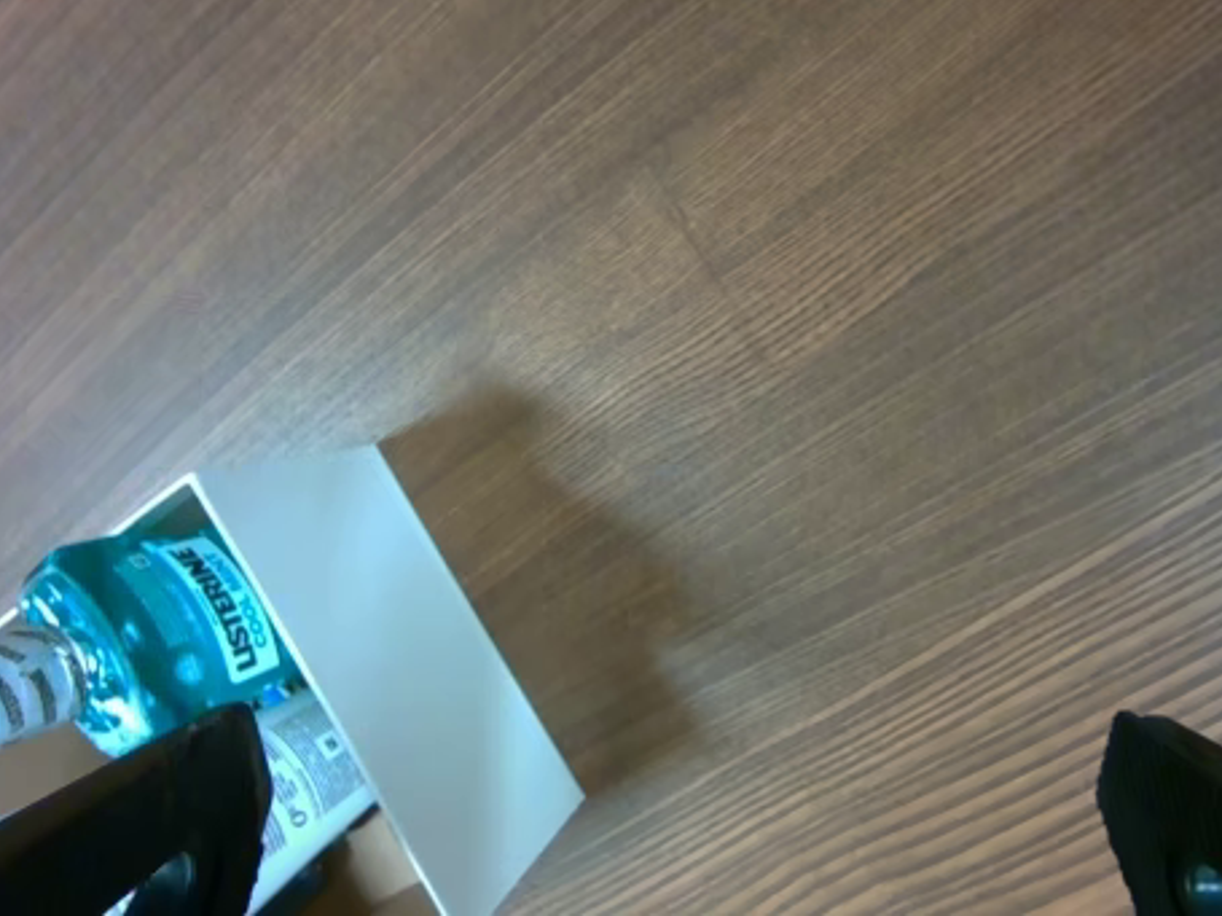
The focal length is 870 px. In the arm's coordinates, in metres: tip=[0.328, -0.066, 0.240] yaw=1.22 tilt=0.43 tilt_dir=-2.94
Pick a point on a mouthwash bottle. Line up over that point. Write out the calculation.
Mouthwash bottle: at (143, 646)
Spot straight below the gripper: (861, 480)
Error right in the picture ≈ -0.211 m
Error up in the picture ≈ -0.045 m
Picture right, in the arm's axes = (cos(yaw), sin(yaw)) = (cos(1.22), sin(1.22)) = (0.344, 0.939)
Picture up, in the arm's axes = (-sin(yaw), cos(yaw)) = (-0.939, 0.344)
Move = error right · picture right + error up · picture up = -0.211 · (0.344, 0.939) + (-0.045) · (-0.939, 0.344) = (-0.030, -0.214) m
New position = tip + move = (0.328, -0.066) + (-0.030, -0.214) = (0.298, -0.280) m
Distance to move = √((-0.030)² + (-0.214)²) = 0.216 m
Lined up already (within 0.02 m)? 0.216 ≥ 0.02, so no
